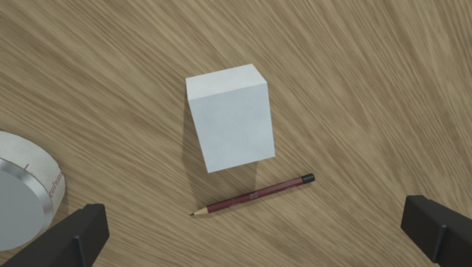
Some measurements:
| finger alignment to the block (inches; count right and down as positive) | (-0.3, -0.6) |
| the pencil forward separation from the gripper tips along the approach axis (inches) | 5.4 |
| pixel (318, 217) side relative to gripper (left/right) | right |
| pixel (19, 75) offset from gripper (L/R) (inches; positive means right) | -5.5 |
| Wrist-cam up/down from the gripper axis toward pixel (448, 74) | up |
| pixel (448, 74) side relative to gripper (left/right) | right |
